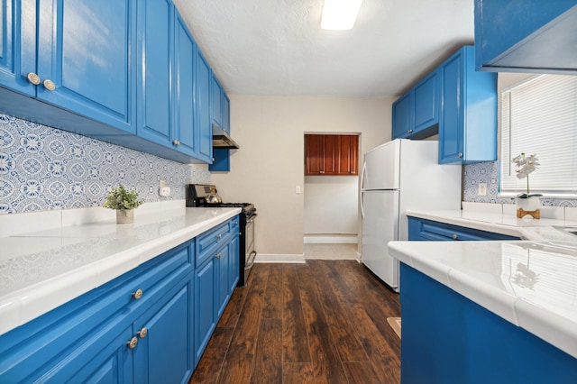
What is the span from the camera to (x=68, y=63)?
835 millimetres

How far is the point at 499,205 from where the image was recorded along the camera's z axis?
2.07m

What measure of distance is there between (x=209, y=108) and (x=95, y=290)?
7.07ft

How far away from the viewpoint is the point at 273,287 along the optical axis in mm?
2531

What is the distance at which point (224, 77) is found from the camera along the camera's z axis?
285 cm

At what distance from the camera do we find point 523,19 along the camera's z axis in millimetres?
682

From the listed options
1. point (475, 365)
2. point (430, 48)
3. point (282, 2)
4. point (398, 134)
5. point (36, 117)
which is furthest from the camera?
point (398, 134)

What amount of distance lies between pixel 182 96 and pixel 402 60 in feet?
7.36

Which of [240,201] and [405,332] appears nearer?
[405,332]

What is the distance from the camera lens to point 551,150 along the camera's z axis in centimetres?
175

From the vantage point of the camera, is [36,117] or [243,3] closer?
[36,117]

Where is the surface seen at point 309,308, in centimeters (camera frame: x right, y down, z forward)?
(19, 106, 208)

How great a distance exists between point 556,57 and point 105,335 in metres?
1.61

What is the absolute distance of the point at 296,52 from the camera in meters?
2.31

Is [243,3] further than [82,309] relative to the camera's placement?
Yes

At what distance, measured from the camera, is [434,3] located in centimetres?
169

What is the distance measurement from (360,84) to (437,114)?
3.36 feet

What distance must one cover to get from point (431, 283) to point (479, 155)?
209cm

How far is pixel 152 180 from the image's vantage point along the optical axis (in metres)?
1.91

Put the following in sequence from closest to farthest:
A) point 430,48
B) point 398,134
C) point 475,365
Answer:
1. point 475,365
2. point 430,48
3. point 398,134

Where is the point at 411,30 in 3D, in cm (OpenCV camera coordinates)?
(106, -140, 198)

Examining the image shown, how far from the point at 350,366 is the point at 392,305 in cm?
95

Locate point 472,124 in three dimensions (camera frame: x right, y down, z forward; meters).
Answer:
(1.69, -0.62, 2.10)
